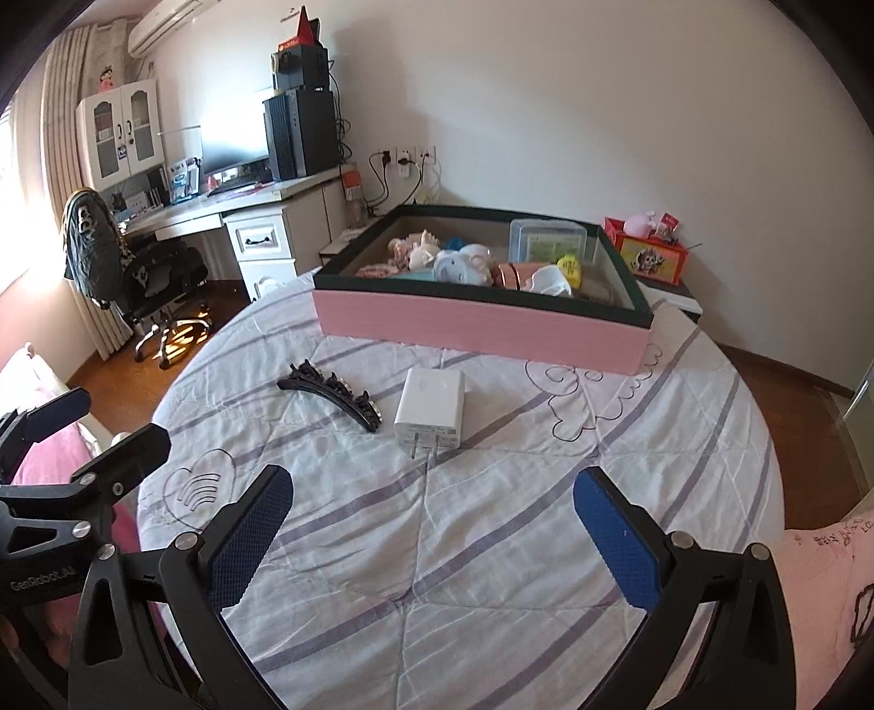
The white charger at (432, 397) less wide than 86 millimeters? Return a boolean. True
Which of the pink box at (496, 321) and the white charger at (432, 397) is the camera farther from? The pink box.
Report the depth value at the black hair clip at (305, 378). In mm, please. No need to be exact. ~241 millimeters.
